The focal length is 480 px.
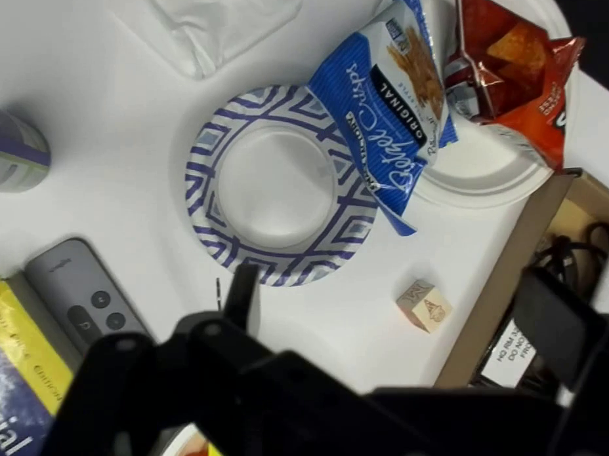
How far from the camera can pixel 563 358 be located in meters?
0.135

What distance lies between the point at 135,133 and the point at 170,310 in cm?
13.7

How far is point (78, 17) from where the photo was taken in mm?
341

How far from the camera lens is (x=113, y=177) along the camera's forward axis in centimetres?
35.3

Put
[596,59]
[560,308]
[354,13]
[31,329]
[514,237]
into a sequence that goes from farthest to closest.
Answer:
[596,59] → [514,237] → [354,13] → [31,329] → [560,308]

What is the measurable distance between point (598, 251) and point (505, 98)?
0.625 ft

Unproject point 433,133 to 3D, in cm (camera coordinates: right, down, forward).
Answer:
(9.3, -6.9, 34.9)

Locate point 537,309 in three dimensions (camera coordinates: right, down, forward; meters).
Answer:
(0.071, 0.025, 0.149)

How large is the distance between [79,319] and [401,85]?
283 mm

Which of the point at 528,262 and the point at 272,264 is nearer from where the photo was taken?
the point at 272,264

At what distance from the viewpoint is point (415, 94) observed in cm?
34.0

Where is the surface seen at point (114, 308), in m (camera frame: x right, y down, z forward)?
(-0.140, 0.060, 0.352)

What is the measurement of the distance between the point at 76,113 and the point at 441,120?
27.4cm

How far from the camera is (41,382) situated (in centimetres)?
30.7

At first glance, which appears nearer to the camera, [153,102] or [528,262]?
[153,102]

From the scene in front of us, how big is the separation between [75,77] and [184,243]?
14.2cm

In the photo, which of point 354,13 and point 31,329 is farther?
point 354,13

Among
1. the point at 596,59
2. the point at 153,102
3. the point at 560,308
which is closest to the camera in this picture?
the point at 560,308

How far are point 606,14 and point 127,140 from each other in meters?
1.577

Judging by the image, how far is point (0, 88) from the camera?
330mm

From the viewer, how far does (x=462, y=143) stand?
44.0 centimetres

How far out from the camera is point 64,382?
0.311m

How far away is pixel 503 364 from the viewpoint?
1.389ft
